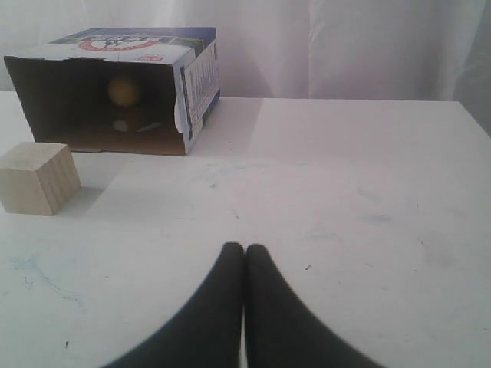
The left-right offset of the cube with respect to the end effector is two hundred fifteen millimetres left.
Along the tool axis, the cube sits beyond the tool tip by two hundred eighty millimetres.
